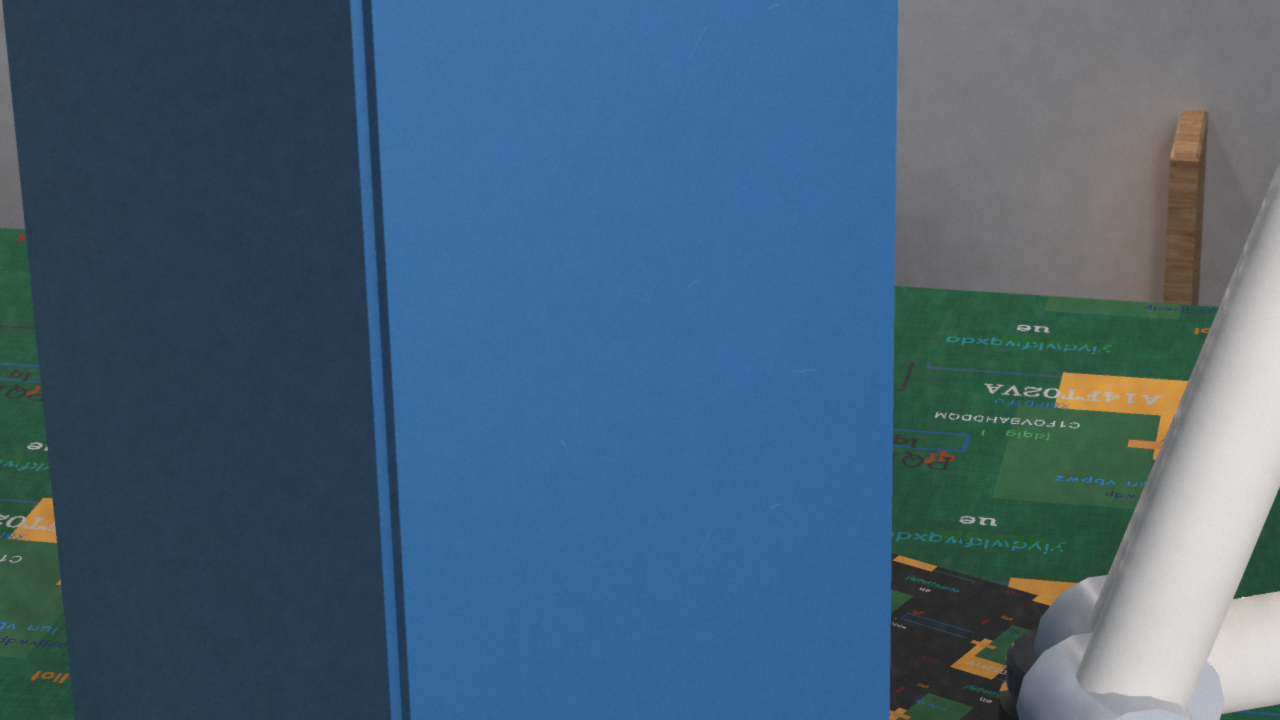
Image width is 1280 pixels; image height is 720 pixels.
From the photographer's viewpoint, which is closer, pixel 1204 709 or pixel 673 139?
pixel 673 139

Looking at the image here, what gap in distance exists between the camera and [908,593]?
1.552 metres

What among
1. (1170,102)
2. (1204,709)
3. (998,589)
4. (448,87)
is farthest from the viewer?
(1170,102)

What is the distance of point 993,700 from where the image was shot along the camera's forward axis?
4.783ft

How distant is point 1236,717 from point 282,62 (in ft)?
2.149

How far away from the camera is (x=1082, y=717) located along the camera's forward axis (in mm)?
1196

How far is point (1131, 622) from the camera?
1191mm

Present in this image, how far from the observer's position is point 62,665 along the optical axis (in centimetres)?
154.8

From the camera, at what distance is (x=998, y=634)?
1.513 metres

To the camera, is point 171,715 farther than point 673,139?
Yes

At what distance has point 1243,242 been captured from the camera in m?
4.004

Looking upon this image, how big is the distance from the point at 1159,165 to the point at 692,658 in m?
2.965

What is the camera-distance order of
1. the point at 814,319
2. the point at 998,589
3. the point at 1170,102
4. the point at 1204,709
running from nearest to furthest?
the point at 814,319, the point at 1204,709, the point at 998,589, the point at 1170,102

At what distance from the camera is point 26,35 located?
131.8cm

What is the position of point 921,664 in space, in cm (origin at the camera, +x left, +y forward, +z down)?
(-12.7, 148.9, 13.7)

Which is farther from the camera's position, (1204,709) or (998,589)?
(998,589)

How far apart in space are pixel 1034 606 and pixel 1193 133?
239.0cm

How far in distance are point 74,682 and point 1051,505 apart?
51.3cm

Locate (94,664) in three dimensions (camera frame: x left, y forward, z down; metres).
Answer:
(0.234, 1.421, 0.131)

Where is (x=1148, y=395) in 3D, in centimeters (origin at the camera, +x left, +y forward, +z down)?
(-27.7, 180.4, 1.9)

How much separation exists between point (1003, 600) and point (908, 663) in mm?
76

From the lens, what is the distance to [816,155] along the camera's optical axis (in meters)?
1.013

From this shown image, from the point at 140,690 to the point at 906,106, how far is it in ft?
8.552
